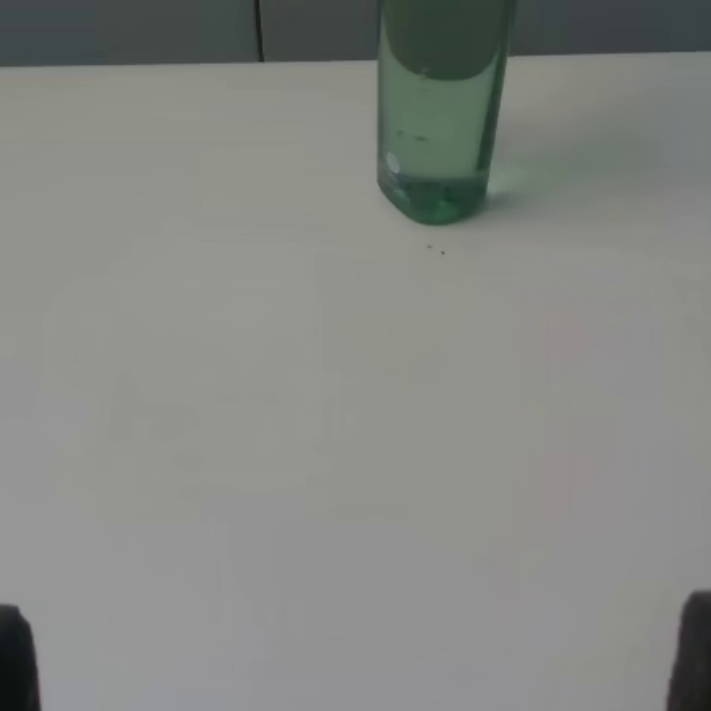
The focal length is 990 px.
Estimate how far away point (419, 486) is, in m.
0.45
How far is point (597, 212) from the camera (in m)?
0.57
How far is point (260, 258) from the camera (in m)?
0.55
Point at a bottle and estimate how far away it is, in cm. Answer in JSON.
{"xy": [442, 116], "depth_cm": 50.6}
